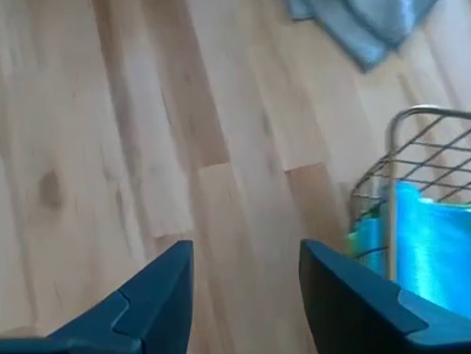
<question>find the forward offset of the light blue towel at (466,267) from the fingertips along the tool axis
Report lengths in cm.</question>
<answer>15.6 cm</answer>
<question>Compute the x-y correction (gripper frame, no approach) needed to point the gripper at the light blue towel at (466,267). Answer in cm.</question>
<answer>right by 18.1 cm and down by 10.1 cm</answer>
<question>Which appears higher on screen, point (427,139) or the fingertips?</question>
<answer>point (427,139)</answer>
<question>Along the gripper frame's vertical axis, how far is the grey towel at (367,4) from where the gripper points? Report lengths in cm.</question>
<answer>up by 9.0 cm</answer>
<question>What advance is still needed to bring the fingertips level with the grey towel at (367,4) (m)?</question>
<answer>0.319 m</answer>
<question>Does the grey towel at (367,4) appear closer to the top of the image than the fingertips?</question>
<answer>yes</answer>
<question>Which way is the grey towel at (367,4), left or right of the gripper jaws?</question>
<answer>right</answer>
